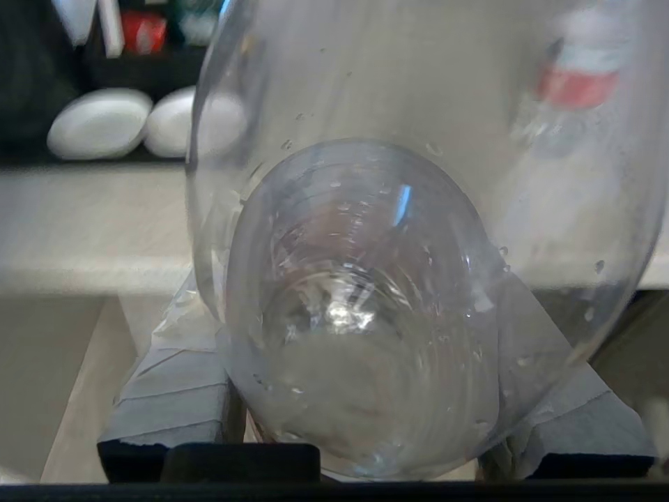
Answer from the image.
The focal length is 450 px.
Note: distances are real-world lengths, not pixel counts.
The estimated distance from point <64, 447> to point <10, 265> is 95 centimeters.
From the lens, point <10, 265> is about 34 centimeters away.
The picture puts point <166, 157> at a depth of 41 centimeters.
Relative to the camera, point <106, 374> sits at a depth of 117 centimeters.
Taking depth into account, point <106, 374> and point <25, 348> are 25 centimeters apart.
From where the picture was taken, point <64, 447> is about 106 centimeters away.
In this image, the depth of point <25, 348> is roughly 97 centimeters.
Straight-line distance, point <132, 123> to point <167, 175>: 9 centimeters.
